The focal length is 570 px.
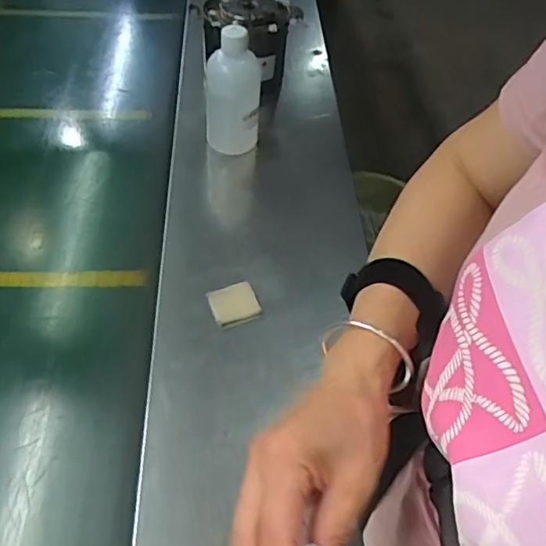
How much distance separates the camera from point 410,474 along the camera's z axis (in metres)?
0.379

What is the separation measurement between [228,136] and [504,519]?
72.5 centimetres

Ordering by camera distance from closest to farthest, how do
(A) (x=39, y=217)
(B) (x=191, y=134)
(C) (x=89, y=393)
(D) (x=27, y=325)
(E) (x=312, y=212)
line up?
(C) (x=89, y=393)
(D) (x=27, y=325)
(E) (x=312, y=212)
(B) (x=191, y=134)
(A) (x=39, y=217)

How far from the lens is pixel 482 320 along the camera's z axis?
0.956ft

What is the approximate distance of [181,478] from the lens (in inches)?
21.57

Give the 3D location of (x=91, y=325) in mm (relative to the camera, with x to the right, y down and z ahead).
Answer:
(-223, 65, 700)

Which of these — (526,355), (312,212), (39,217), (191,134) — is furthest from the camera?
(39,217)

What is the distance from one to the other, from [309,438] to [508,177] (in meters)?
0.231

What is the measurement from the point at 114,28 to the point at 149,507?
113.6 cm

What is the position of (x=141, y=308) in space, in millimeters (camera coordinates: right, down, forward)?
(-166, 45, 724)

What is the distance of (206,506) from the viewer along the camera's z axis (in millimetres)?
536

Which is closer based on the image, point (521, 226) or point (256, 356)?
point (521, 226)

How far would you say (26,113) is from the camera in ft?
3.222

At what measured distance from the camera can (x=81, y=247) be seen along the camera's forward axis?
2.642ft

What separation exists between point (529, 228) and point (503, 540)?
0.145m

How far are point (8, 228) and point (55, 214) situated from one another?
0.105 meters

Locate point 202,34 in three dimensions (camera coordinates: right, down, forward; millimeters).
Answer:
(-138, -464, 1109)

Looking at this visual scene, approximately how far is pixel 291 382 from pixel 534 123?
0.385 m

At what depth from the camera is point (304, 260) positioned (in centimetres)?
72.9

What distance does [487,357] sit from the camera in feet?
0.937

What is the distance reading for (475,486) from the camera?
27.4 centimetres

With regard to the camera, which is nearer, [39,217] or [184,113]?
[184,113]

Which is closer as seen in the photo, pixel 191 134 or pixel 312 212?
pixel 312 212
